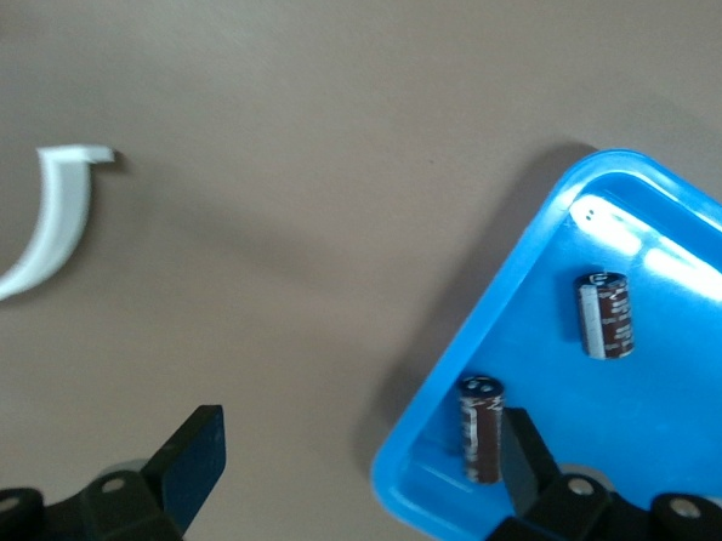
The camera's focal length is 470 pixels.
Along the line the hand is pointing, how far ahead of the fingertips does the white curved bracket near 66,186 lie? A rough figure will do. The approach depth from the fingertips to the white curved bracket near 66,186 is about 110 mm.
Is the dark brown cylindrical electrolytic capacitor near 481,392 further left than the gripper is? No
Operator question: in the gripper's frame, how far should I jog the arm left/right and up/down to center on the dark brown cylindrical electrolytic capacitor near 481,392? To center the dark brown cylindrical electrolytic capacitor near 481,392 on the tool axis, the gripper moves 65 mm to the right and 33 mm down.
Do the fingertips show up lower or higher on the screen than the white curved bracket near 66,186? The fingertips are lower in the photo.
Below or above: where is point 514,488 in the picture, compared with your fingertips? In the picture, point 514,488 is below the fingertips.
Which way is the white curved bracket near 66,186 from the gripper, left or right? To bring the tool in line with the white curved bracket near 66,186, nudge it left.
